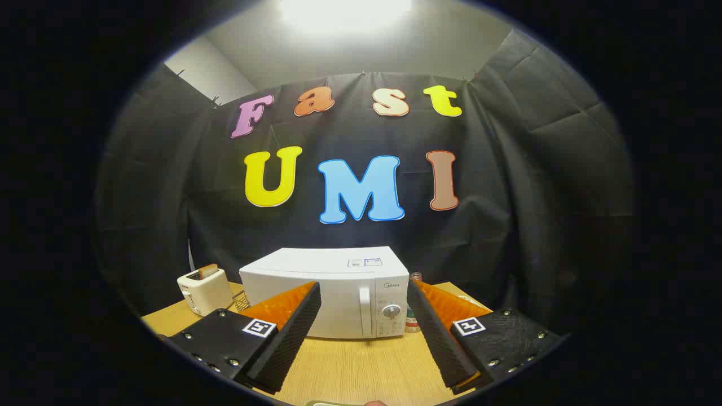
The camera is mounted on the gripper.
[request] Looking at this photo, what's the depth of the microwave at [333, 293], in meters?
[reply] 0.338 m.
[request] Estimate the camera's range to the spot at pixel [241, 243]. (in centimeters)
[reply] 72.2 cm.
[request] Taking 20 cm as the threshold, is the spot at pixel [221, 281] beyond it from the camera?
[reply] Yes.
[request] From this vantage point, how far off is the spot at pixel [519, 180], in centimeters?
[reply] 59.3 cm.
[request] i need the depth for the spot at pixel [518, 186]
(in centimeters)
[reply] 59.8 cm.
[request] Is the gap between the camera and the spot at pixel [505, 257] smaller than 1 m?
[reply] Yes.
